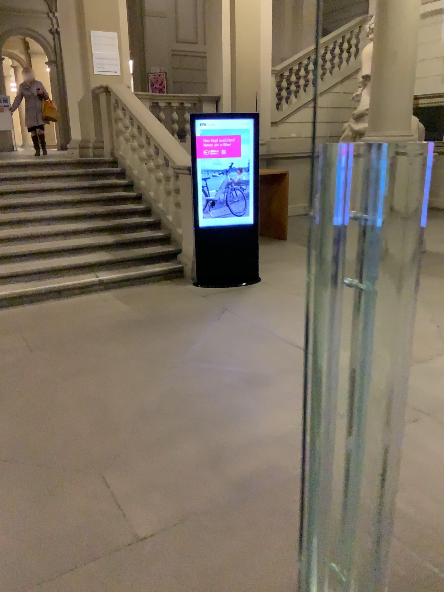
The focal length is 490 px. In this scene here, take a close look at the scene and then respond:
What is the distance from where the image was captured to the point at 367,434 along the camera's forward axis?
0.91m

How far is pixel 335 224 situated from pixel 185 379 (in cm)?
254

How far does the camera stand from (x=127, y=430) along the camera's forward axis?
9.00 feet

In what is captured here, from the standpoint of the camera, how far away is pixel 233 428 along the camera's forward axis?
108 inches

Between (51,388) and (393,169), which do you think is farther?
(51,388)

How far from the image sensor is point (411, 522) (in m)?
2.06

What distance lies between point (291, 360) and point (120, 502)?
173 cm

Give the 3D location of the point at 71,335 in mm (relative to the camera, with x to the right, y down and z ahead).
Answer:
(-1257, 386, 4129)

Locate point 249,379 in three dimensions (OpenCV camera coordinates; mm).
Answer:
(194, 606, 3314)

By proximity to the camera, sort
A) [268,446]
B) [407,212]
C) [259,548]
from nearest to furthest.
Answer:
[407,212]
[259,548]
[268,446]

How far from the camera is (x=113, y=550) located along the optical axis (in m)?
1.93

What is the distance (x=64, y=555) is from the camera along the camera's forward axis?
1.91 metres

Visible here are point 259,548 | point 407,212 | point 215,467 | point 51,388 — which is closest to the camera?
point 407,212

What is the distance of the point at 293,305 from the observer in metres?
4.66

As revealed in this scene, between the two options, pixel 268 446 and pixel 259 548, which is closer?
pixel 259 548

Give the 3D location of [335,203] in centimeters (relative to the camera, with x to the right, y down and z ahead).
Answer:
(22, -16, 93)

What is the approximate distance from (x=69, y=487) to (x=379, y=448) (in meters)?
1.83

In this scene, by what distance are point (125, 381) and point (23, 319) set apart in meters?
1.76

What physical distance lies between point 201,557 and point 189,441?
0.77 m

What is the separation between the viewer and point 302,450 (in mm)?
2480

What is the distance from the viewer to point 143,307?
4758 millimetres

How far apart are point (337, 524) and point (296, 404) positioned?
0.98 m
